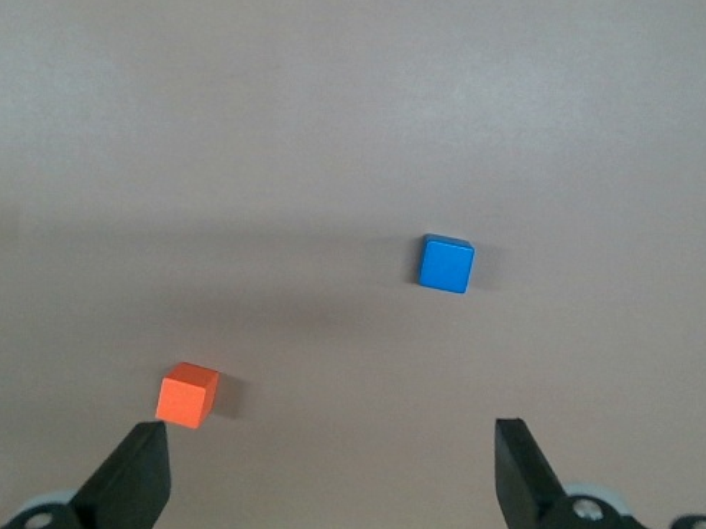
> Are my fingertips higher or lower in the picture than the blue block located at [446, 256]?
lower
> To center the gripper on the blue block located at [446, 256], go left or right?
right
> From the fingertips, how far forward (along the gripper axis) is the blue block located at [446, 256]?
41.2 cm
